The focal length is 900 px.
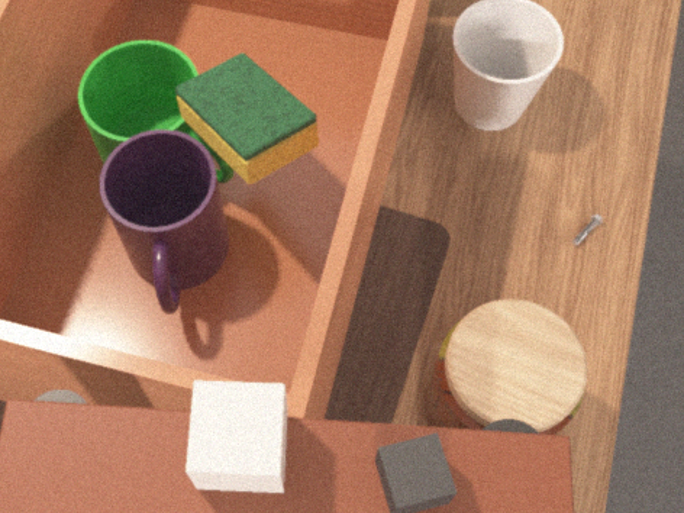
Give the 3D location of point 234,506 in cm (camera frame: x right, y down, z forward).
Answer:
(-4.2, 9.7, 34.6)

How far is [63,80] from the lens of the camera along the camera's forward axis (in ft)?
2.183

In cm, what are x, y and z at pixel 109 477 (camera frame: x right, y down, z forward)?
(-9.2, 8.8, 34.9)

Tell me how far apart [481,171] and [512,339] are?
0.203m

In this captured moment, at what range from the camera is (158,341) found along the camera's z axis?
0.641 m

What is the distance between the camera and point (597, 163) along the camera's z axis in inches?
28.19

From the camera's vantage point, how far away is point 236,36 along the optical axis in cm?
75.7

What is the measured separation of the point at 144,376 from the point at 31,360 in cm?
7.8

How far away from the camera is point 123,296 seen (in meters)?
0.655

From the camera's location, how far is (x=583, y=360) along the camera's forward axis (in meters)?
0.539

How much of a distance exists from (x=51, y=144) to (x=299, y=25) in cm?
23.4

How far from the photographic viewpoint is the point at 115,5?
73.4 centimetres

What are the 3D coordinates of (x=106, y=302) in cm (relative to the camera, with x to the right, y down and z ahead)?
(-17.4, 3.4, 65.3)

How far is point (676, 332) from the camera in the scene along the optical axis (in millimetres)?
1365

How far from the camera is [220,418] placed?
32.6cm
